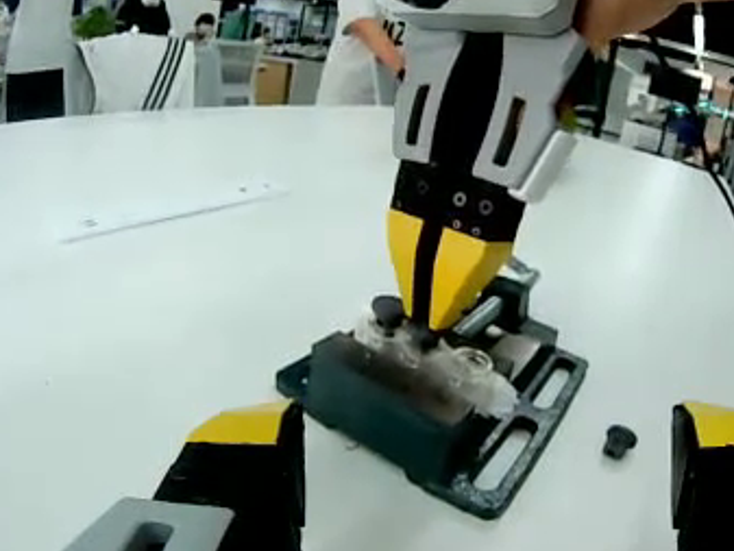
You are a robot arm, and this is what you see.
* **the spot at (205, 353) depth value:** 0.276 metres
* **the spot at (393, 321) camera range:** 0.217 metres
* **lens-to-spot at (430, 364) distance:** 0.208 metres
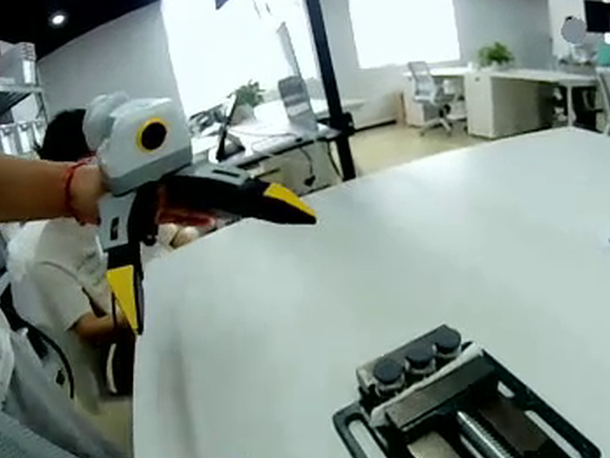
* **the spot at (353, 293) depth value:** 0.399 metres
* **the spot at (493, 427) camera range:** 0.184 metres
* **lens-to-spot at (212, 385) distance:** 0.326 metres
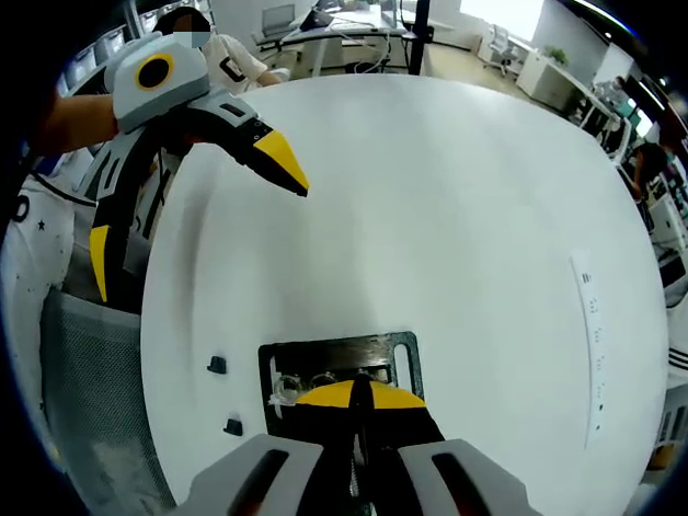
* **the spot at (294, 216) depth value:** 0.240 metres
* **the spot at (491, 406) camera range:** 0.151 metres
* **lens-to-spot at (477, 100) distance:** 0.346 metres
